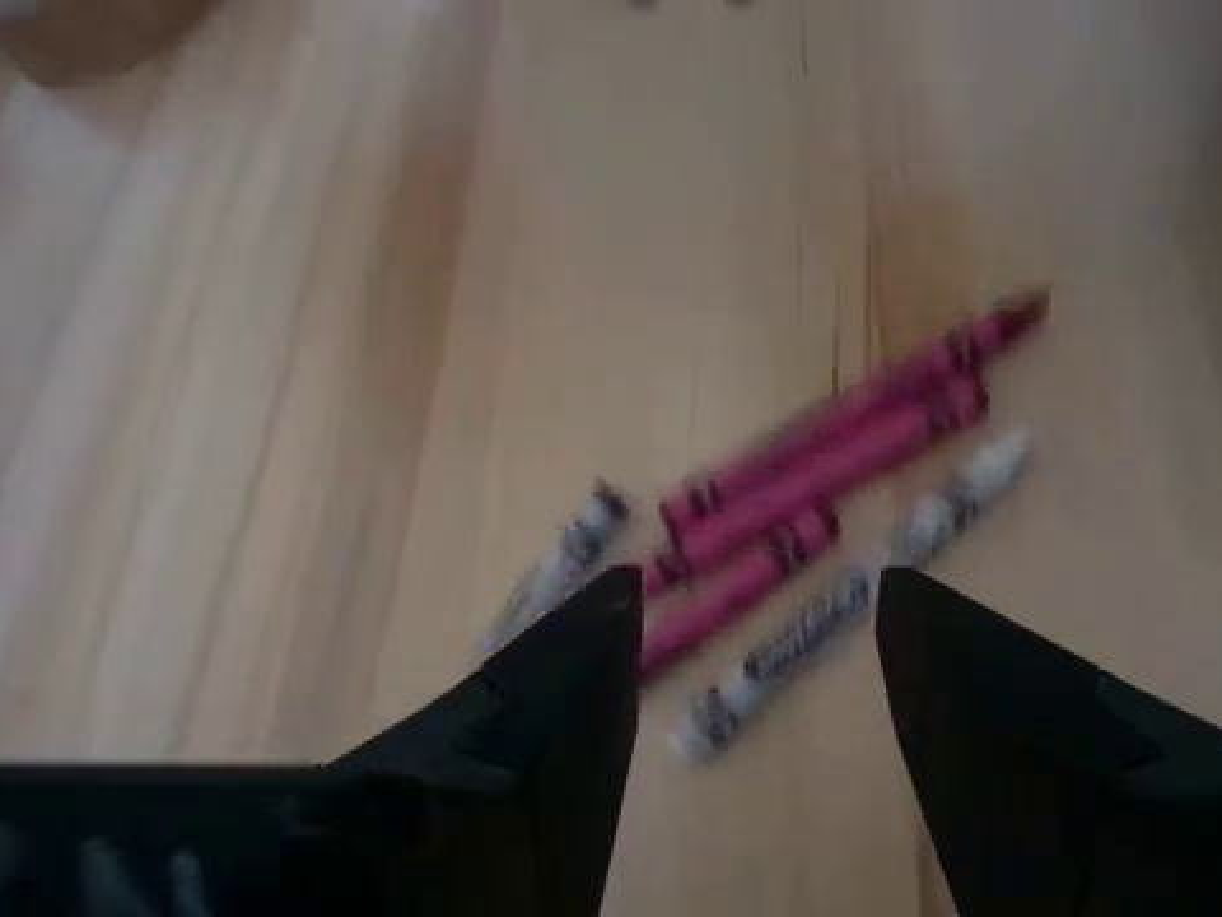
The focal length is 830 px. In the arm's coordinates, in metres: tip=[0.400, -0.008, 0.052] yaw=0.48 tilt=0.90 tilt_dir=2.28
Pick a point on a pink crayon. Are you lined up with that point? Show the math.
Pink crayon: at (831, 421)
Going straight down, the gripper lands at: (824, 701)
Error right in the image ~ 0.007 m
Error up in the image ~ 0.054 m
Image right, in the arm's axes = (cos(yaw), sin(yaw)) = (cos(0.48), sin(0.48)) = (0.887, 0.462)
Image up, in the arm's axes = (-sin(yaw), cos(yaw)) = (-0.462, 0.887)
Move = error right * image right + error up * image up = 0.007 * (0.887, 0.462) + 0.054 * (-0.462, 0.887) = (-0.019, 0.051) m
Target = tip + move = (0.400, -0.008) + (-0.019, 0.051) = (0.381, 0.043) m
Length of the move = sqrt((-0.019)**2 + 0.051**2) = 0.054 m
Lined up (within 0.02 m)? 0.054 >= 0.02, so no
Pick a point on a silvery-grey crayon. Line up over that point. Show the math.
Silvery-grey crayon: at (950, 508)
Going straight down, the gripper lands at: (824, 701)
Error right in the image ~ 0.027 m
Error up in the image ~ 0.033 m
Image right, in the arm's axes = (cos(yaw), sin(yaw)) = (cos(0.48), sin(0.48)) = (0.887, 0.462)
Image up, in the arm's axes = (-sin(yaw), cos(yaw)) = (-0.462, 0.887)
Move = error right * image right + error up * image up = 0.027 * (0.887, 0.462) + 0.033 * (-0.462, 0.887) = (0.009, 0.042) m
Target = tip + move = (0.400, -0.008) + (0.009, 0.042) = (0.409, 0.034) m
Length of the move = sqrt(0.009**2 + 0.042**2) = 0.043 m
Lined up to begin with (within 0.02 m)? 0.043 >= 0.02, so no
